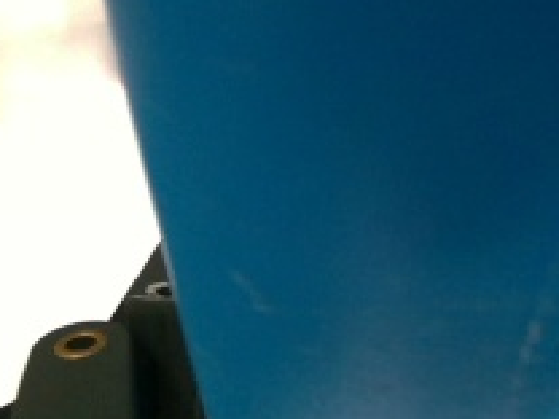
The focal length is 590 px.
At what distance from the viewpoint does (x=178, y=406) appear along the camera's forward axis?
81 millimetres

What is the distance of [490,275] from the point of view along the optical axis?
0.044m

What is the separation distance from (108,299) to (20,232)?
7.4 cm

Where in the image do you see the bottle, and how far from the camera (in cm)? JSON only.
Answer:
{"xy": [471, 157], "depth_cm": 3.9}

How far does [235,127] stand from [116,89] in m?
0.427

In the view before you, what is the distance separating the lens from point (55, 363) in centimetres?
7.3

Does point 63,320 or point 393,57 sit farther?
point 63,320

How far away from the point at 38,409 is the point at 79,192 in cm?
32.0

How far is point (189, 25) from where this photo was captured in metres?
0.038

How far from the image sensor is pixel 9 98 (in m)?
0.429

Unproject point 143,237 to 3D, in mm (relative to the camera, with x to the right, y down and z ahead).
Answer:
(-78, 16, 346)

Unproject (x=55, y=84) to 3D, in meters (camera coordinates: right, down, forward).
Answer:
(-0.165, -0.093, 0.442)

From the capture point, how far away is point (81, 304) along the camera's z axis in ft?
1.025

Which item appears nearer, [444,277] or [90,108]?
[444,277]

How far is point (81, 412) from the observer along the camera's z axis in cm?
6.5

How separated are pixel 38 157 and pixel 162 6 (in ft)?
1.249

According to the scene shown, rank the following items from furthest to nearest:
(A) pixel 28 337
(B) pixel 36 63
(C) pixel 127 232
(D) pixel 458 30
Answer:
1. (B) pixel 36 63
2. (C) pixel 127 232
3. (A) pixel 28 337
4. (D) pixel 458 30

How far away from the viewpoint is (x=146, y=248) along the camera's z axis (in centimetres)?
34.1
